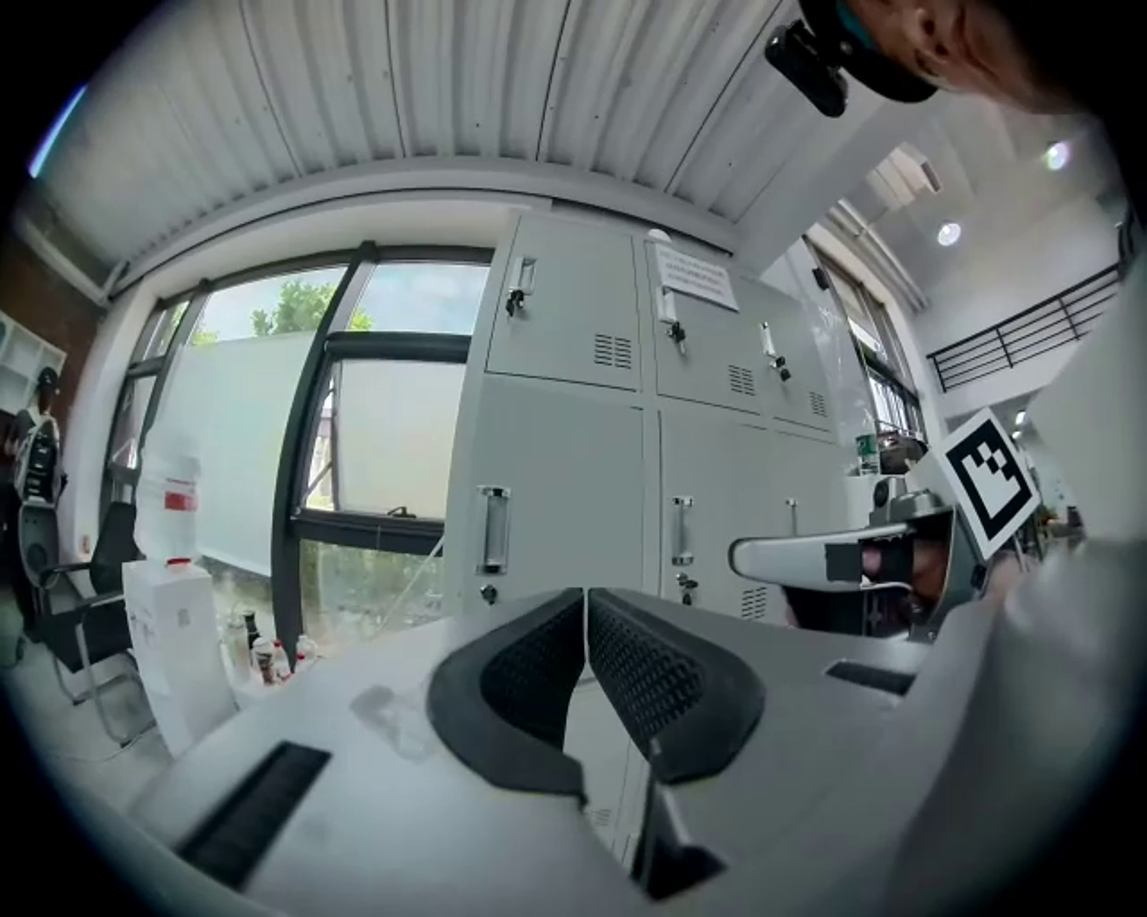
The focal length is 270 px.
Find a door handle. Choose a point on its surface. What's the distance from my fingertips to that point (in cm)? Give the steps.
Where the fingertips would meet: pixel (595, 582), depth: about 11.0 cm
Door handle: pixel (495, 498), depth: about 33.5 cm
Forward = object depth - fingertip depth = 33.5 - 11.0 = 22.5 cm
Right of the fingertips: about -11.2 cm
Down from the fingertips: about -0.1 cm
Straight-line distance = sqrt(forward^2 + right^2 + down^2) = sqrt(22.5^2 + (-11.2)^2 + (-0.1)^2) = 25.1 cm
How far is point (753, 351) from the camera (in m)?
0.538
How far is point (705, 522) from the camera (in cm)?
42.3
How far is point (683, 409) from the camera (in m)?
0.458
